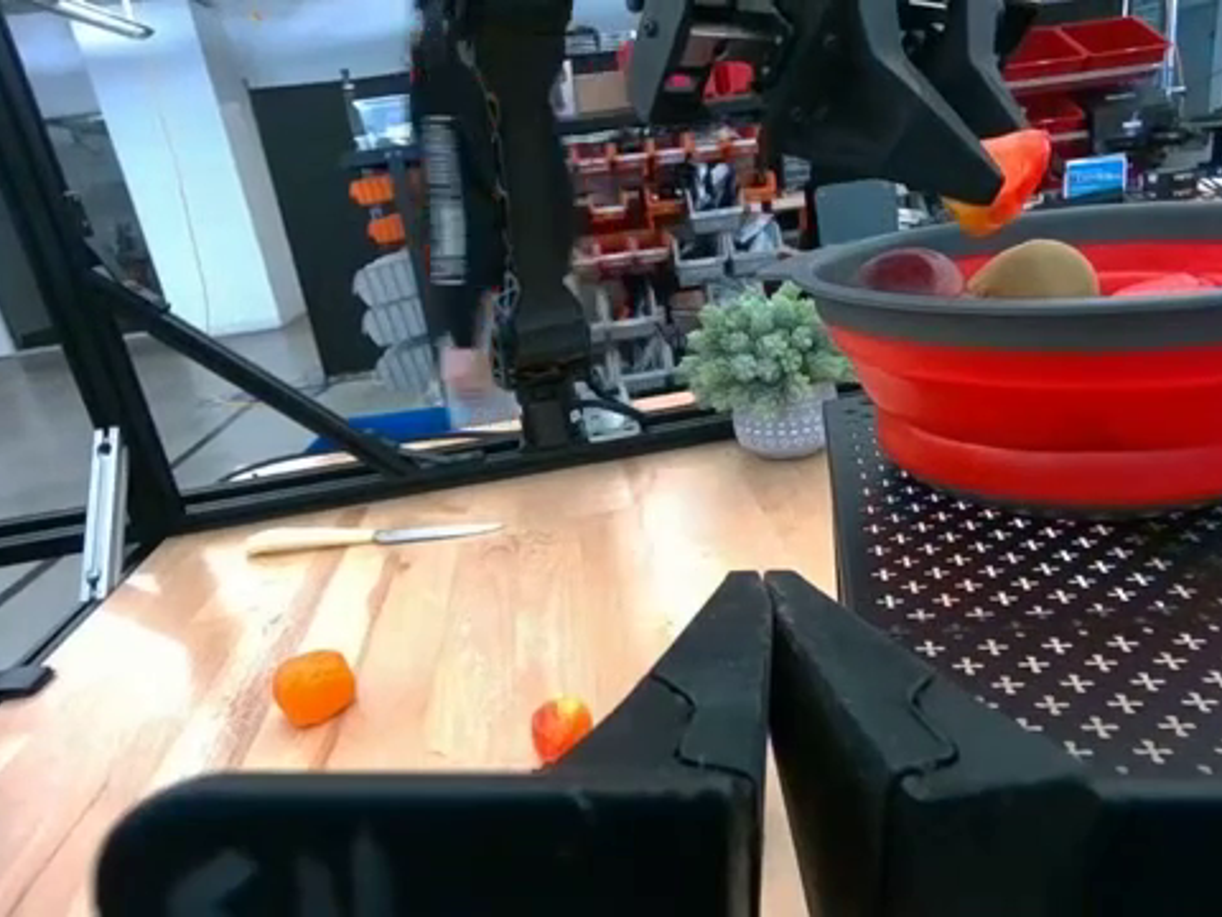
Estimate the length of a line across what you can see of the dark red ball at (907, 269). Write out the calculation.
Actual size ≈ 3.6 cm
Edge pixels: (864, 266), (965, 275)
Apparent size = sqrt((965 - 864)^2 + (275 - 266)^2) = 101 px
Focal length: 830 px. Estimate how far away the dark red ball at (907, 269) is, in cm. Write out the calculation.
Distance from the camera = focal length * actual size / apparent size = 830 * 3.6 / 101 = 29.6 cm
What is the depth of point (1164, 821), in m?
0.034
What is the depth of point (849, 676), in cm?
7.4
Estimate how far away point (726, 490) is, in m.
0.681
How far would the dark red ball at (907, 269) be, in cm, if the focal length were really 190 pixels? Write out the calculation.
Distance from the camera = focal length * actual size / apparent size = 190 * 3.6 / 101 = 6.8 cm
